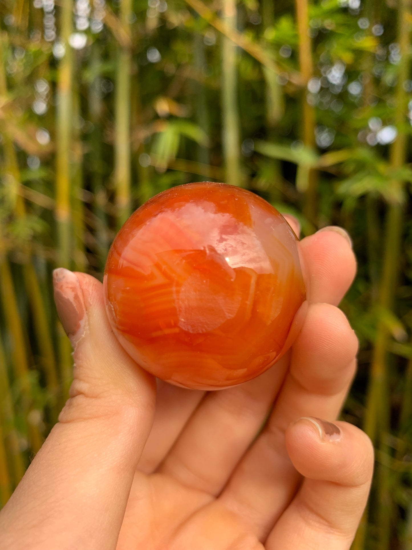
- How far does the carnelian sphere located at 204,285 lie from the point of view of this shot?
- 5.3in
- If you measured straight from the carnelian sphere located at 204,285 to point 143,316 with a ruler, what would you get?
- 0.7in
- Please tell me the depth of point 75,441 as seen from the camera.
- 5.7in
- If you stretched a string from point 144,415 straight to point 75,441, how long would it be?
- 0.8in
